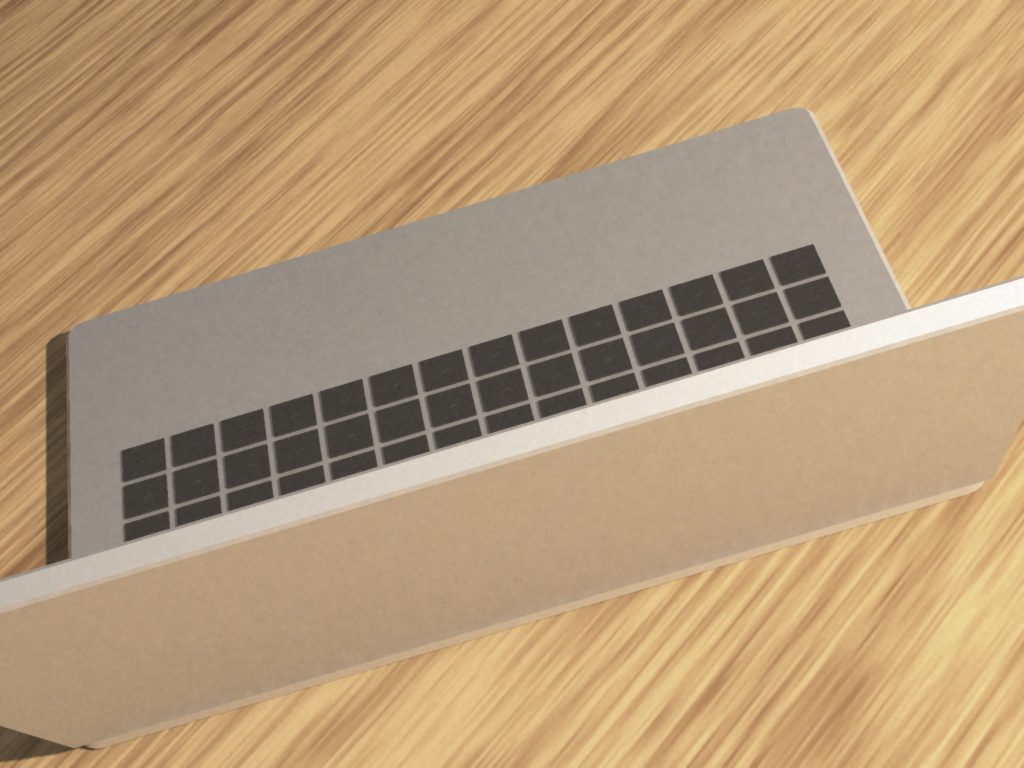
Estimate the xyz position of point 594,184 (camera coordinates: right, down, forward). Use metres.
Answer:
(0.032, -0.078, 0.788)

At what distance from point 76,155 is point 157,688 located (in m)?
0.376

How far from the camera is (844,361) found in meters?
0.464

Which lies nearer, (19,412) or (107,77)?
(19,412)

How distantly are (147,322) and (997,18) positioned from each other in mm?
363

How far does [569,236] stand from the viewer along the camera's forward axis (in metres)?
0.769

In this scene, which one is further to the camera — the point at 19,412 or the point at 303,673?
the point at 19,412

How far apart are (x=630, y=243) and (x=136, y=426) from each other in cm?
19.6

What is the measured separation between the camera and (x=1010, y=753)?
1.897 feet

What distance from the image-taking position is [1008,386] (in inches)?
20.86

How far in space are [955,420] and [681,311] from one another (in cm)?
18.6

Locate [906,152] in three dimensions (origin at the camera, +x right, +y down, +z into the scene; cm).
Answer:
(15.1, -8.9, 77.6)

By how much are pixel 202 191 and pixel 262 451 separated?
18.4cm

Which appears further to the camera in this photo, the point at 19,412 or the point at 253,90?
the point at 253,90

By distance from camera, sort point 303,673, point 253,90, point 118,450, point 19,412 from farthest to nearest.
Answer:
point 253,90
point 19,412
point 118,450
point 303,673

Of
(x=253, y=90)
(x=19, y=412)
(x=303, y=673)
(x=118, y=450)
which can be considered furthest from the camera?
(x=253, y=90)

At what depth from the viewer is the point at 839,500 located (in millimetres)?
610

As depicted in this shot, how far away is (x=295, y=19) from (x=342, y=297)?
0.733ft

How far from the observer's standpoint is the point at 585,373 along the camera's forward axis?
2.341 feet

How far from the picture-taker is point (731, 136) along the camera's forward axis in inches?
31.05

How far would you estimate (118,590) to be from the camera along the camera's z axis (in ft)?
1.577

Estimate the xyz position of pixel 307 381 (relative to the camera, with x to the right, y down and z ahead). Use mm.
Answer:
(-75, -1, 745)

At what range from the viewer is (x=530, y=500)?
507 mm
